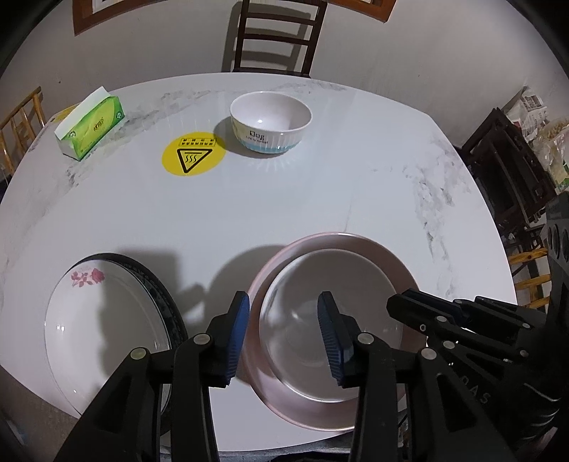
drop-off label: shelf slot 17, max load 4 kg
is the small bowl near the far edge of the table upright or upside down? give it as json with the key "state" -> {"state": "upright"}
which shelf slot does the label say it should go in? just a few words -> shelf slot 17
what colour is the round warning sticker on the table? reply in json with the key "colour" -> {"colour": "yellow"}
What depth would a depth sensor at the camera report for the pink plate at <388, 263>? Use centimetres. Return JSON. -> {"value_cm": 16.7}
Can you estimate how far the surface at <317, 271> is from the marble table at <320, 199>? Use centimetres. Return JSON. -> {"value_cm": 14.8}
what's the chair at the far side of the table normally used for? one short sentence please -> it's used for sitting on.
